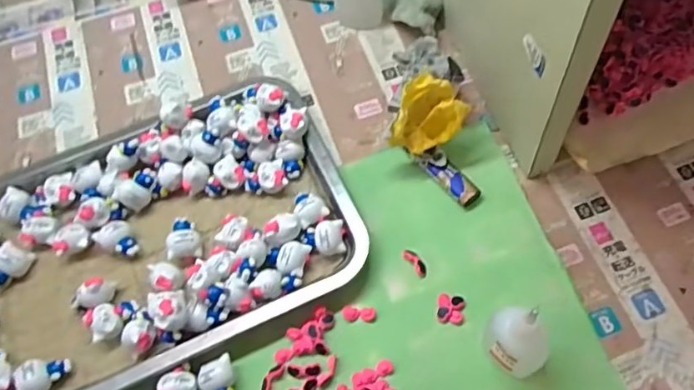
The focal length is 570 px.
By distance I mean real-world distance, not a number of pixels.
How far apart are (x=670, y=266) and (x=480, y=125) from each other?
0.622 feet

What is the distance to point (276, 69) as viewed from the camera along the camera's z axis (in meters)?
0.553

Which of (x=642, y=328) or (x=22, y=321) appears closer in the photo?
(x=642, y=328)

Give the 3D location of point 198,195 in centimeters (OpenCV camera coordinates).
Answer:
(-12.1, 0.0, 48.5)

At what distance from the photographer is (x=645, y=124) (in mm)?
460

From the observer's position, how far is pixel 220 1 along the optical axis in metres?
0.602

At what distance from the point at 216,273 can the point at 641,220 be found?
33.1 centimetres

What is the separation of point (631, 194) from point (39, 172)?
1.617 feet

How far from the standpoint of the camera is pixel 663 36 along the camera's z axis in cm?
47.6

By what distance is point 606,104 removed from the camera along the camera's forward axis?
464 mm

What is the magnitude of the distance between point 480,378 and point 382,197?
16.1 cm

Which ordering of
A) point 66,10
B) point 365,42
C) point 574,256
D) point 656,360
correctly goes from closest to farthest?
point 656,360
point 574,256
point 365,42
point 66,10

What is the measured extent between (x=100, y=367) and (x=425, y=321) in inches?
9.39

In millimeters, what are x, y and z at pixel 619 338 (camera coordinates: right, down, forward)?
(197, 104, 392)

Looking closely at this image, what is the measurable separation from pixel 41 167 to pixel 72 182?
3.5 centimetres

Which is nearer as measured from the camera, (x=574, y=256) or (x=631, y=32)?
(x=574, y=256)

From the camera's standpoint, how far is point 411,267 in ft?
1.426

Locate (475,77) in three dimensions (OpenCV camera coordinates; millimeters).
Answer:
(119, -108, 515)

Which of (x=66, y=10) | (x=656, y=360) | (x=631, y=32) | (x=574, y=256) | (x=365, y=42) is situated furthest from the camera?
(x=66, y=10)

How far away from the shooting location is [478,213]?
451mm

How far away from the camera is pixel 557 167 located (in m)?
0.459

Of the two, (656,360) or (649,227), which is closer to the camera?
(656,360)

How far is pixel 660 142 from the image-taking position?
0.454m
